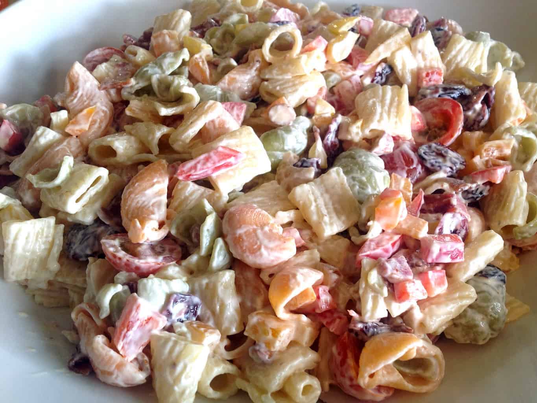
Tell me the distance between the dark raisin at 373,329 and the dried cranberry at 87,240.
around 10.2 centimeters
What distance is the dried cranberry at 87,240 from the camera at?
around 26.2 centimeters
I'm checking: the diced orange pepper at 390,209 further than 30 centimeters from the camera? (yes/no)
no
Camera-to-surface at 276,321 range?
around 23.9 centimeters
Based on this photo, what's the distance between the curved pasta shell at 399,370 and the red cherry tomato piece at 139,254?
around 9.1 centimeters
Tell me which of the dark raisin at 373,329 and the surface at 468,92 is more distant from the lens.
the surface at 468,92
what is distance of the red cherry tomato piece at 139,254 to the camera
around 24.7 centimeters
